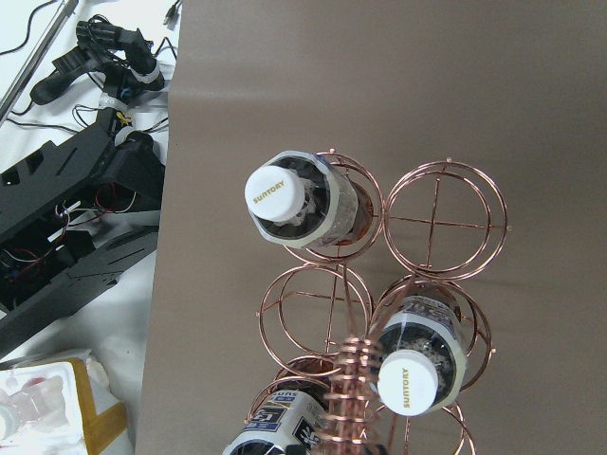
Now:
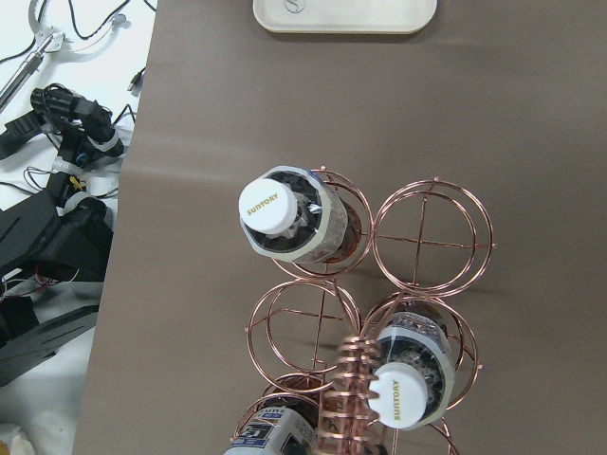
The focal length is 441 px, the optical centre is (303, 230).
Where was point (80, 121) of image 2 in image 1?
[123, 52]
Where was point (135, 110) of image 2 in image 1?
[174, 42]
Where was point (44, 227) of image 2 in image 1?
[101, 152]
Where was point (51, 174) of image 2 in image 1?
[99, 111]
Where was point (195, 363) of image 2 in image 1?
[254, 273]
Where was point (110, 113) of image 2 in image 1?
[151, 43]
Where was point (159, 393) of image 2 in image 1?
[221, 304]
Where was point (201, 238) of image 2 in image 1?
[250, 155]
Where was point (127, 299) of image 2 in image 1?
[184, 218]
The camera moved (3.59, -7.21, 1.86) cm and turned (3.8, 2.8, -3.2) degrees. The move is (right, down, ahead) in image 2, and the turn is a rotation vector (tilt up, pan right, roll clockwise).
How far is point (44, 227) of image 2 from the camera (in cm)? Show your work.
Match in image 1: (101, 152)
Lens distortion: small
Without the rotation = (101, 152) rotated by (-3.8, -2.8, 3.2) degrees = (81, 169)
Shift in y = 169 - 227 = -58 px
Pixels from centre = 169 - 230 = -61 px
Depth = (focal length × move down - pixels from centre × move ahead) / shift = (441 × (-7.21) - (-61) × 1.86) / (-58) = (-3179.61 - (-113.46)) / (-58) = -3066.15 / (-58) = 52.9 cm
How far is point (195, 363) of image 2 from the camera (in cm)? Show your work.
Match in image 1: (254, 273)
Lens distortion: small
Without the rotation = (254, 273) rotated by (-3.8, -2.8, 3.2) degrees = (228, 300)
Shift in y = 300 - 363 = -63 px
Pixels from centre = 300 - 230 = 70 px
Depth = (focal length × move down - pixels from centre × move ahead) / shift = (441 × (-7.21) - 70 × 1.86) / (-63) = (-3179.61 - 130.2) / (-63) = -3309.81 / (-63) = 52.5 cm
